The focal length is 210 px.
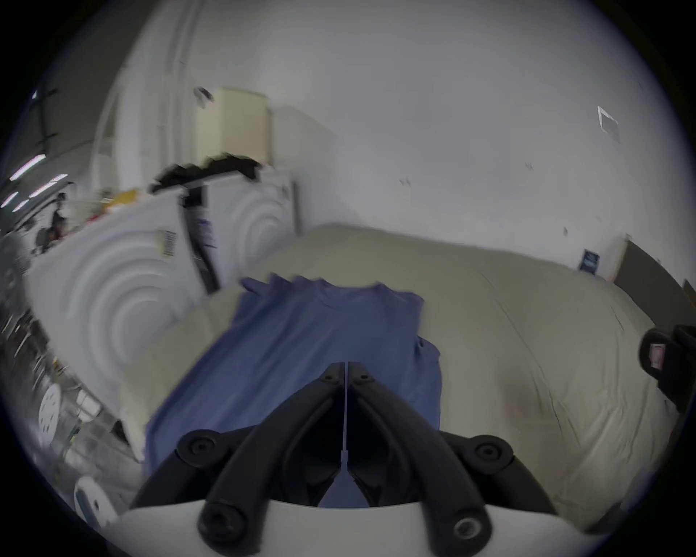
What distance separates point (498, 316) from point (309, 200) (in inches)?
41.27

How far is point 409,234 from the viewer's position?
2.751 ft

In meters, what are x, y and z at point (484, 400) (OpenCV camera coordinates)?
(0.222, 0.198, 0.248)

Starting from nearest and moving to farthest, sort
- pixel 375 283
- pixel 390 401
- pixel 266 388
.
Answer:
1. pixel 390 401
2. pixel 266 388
3. pixel 375 283

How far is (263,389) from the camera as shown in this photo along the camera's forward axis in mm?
271

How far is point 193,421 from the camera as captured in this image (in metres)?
0.202

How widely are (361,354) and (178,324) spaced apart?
42.3 cm

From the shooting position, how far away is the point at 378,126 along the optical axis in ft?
2.574

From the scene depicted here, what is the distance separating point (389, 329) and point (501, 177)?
2.929 feet

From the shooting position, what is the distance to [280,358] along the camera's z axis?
322mm

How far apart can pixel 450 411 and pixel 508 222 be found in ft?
3.058

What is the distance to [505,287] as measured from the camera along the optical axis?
50.3cm

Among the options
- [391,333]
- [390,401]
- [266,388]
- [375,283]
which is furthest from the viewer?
[375,283]

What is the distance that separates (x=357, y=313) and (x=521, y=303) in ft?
1.537

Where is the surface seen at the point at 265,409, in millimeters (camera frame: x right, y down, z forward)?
(-119, 188, 243)

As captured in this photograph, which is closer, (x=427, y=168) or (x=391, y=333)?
(x=391, y=333)

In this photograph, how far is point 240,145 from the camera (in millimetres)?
906

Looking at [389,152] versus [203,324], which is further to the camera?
[389,152]

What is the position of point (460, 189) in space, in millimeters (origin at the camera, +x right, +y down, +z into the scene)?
(518, -414, 803)

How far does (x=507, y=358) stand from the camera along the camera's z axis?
30.8cm

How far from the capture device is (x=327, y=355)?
1.082ft

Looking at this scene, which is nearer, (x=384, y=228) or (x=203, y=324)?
(x=203, y=324)

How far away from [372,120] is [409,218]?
0.519 metres
